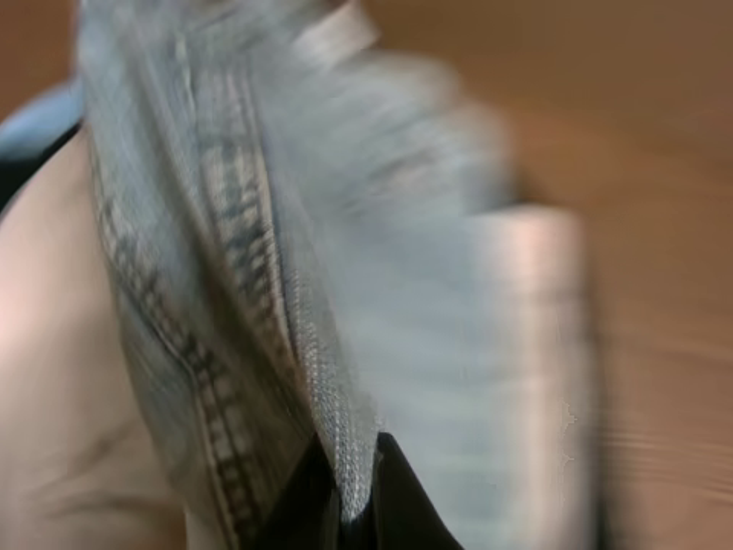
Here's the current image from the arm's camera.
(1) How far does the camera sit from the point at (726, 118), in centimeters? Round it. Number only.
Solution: 37
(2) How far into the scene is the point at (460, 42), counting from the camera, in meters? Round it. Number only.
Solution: 0.35
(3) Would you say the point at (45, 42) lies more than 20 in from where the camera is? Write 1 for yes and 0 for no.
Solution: 0
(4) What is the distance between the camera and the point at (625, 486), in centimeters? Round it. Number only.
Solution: 28
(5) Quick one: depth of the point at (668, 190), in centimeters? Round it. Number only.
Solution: 37
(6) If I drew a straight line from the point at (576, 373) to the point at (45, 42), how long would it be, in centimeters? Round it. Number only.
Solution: 38
